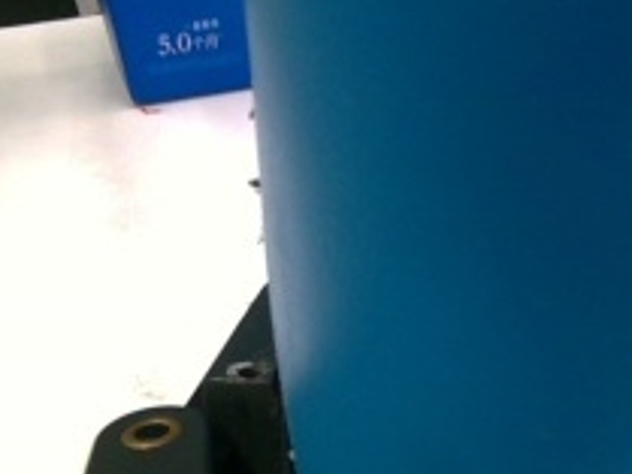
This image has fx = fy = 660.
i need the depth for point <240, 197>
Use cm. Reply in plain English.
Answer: Looks like 28.5 centimeters.
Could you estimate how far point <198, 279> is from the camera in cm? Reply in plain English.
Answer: Looks like 23.7 centimeters.
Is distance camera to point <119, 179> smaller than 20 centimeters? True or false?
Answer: False.
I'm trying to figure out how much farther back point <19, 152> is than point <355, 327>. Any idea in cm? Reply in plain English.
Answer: 28.8 centimeters behind.
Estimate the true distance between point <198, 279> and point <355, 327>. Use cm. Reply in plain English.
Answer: roughly 18.8 centimeters
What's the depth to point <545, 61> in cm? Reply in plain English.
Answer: The camera is 3.8 centimeters from point <545, 61>.
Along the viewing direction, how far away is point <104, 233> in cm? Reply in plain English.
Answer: Point <104, 233> sits about 26.9 centimeters away.
